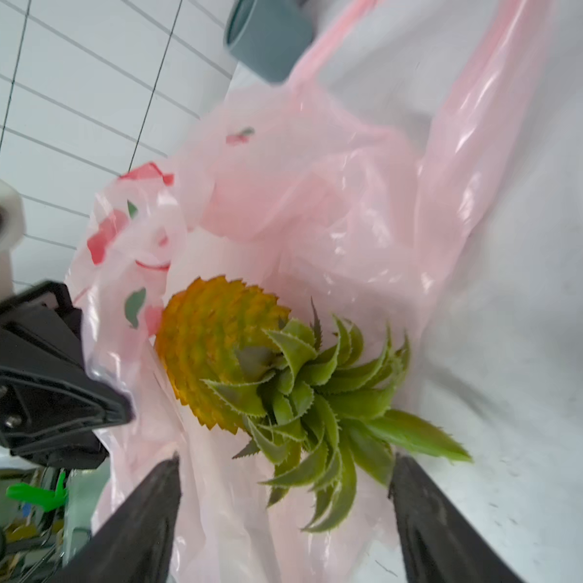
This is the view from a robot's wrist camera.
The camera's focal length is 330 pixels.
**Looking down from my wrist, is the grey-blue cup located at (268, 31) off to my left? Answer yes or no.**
yes

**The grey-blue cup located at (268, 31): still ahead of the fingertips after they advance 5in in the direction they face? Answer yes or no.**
yes

